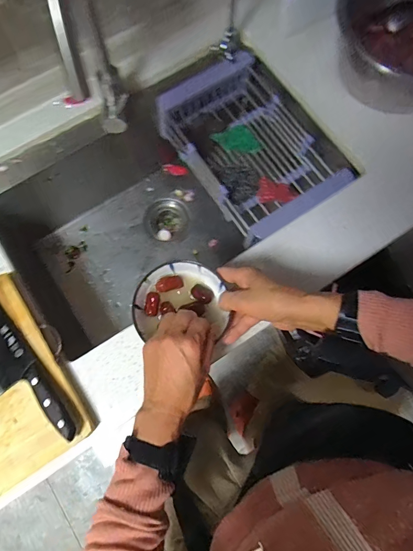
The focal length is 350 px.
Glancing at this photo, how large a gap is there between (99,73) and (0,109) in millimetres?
190

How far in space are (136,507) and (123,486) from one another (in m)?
0.024

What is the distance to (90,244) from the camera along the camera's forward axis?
81.2 cm

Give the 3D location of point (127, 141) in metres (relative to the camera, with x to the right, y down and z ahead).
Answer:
(-0.187, -0.313, 0.817)

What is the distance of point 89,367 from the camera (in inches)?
21.35

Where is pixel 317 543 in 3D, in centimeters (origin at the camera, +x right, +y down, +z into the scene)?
(7.7, 18.7, 24.2)

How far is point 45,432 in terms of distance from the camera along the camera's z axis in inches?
19.17

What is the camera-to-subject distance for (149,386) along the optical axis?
404mm

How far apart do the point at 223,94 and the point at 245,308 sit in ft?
1.783

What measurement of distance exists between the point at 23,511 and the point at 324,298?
1265 mm

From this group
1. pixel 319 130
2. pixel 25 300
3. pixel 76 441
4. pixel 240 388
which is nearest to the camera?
pixel 76 441

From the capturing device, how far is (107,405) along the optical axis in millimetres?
523

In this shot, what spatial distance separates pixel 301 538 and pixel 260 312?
231 millimetres

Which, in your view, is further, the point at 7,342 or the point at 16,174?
the point at 16,174

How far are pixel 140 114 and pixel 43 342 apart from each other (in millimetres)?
559

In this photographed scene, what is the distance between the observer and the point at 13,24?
546 millimetres

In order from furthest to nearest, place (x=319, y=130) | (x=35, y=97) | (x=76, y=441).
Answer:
(x=319, y=130)
(x=35, y=97)
(x=76, y=441)

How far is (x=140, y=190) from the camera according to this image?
86.0 cm

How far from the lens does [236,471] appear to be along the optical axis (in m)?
0.434

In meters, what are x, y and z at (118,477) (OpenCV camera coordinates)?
(-0.090, 0.208, 0.346)

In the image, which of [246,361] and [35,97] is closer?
[35,97]

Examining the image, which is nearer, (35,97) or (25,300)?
(25,300)

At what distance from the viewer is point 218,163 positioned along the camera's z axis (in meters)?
0.766
